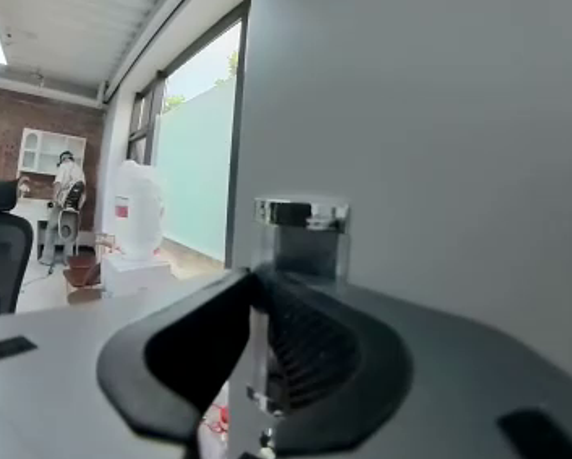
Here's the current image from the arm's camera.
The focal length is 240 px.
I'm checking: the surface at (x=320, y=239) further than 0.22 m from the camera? No
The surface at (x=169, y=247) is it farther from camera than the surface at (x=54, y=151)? No
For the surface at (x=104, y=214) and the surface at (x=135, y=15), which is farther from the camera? The surface at (x=104, y=214) is deeper.
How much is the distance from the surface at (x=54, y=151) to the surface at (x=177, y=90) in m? They're about 2.62 m apart.
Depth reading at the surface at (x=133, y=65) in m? Maybe 2.18 m.
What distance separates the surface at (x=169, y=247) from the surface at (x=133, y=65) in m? Estimated: 2.22 m.
